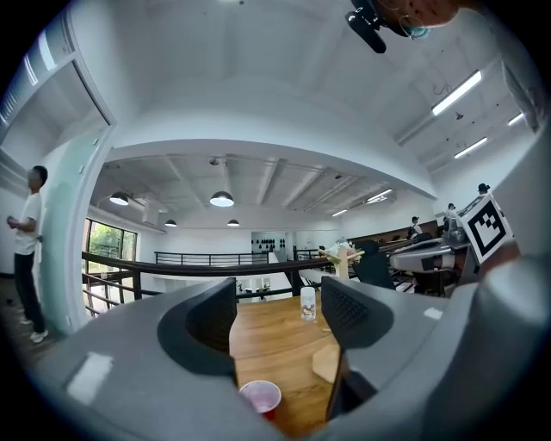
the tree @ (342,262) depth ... 28.2 cm
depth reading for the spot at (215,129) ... 110.7 cm
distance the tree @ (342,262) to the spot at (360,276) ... 91.8 cm
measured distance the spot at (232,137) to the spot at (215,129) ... 21.5 cm
